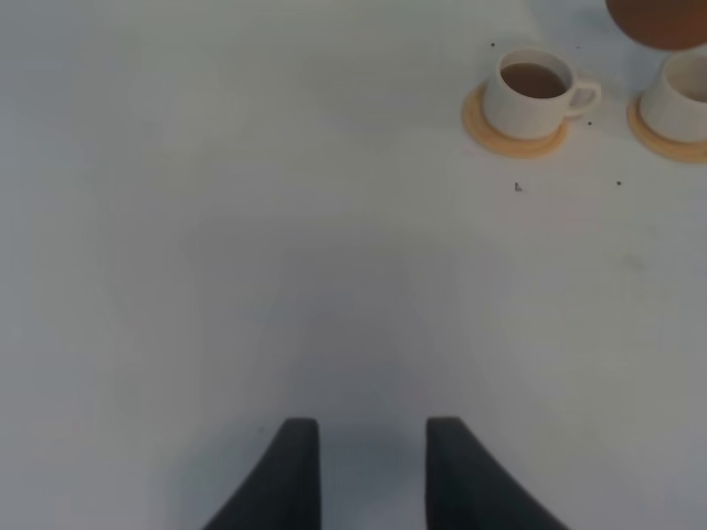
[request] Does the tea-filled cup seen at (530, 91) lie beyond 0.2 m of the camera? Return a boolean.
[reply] true
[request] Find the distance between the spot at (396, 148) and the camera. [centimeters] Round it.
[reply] I'd estimate 46 cm.
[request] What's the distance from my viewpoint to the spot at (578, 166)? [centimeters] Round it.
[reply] It's 46 cm away.
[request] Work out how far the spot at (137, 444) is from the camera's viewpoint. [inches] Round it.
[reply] It's 14 in away.
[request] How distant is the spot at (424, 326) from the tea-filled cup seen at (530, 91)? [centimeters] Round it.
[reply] Estimated: 19 cm.
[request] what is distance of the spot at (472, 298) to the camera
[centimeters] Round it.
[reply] Maybe 40 cm.
